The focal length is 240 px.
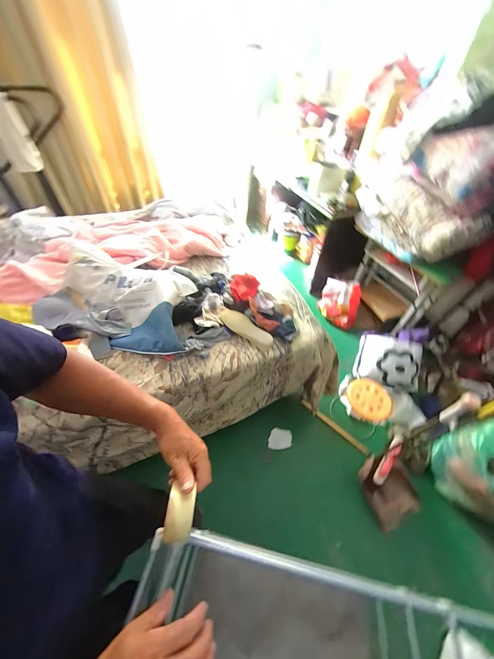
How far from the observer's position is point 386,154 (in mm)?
1505

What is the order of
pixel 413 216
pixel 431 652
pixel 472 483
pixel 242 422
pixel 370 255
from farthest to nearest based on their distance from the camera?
pixel 370 255 > pixel 242 422 > pixel 413 216 > pixel 472 483 > pixel 431 652

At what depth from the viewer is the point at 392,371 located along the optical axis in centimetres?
146.4

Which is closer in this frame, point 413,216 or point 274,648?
point 274,648

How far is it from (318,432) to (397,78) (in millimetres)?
2265

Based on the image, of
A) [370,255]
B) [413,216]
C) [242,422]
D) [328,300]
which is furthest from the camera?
[328,300]

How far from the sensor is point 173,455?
40.7cm

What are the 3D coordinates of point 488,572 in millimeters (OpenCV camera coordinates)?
(1279, 1287, 1271)

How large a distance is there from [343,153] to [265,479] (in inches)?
104.00

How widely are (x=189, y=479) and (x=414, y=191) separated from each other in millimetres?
1637

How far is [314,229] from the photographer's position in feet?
8.01

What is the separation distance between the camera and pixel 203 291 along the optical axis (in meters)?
1.10

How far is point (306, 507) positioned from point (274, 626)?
2.410 feet

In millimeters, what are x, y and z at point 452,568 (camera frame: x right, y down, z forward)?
(1172, 1360, 1363)

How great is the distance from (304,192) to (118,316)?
5.951ft

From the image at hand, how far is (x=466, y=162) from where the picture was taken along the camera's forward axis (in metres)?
1.02

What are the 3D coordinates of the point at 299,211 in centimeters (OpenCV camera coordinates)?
(56.3, -126.4, 256.4)

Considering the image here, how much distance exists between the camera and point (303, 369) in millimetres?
1134

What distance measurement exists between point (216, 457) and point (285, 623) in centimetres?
100.3

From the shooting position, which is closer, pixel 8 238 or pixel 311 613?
pixel 311 613

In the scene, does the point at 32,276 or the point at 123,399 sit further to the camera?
the point at 32,276

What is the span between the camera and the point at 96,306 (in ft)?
3.32

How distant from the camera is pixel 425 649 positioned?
86.7 centimetres
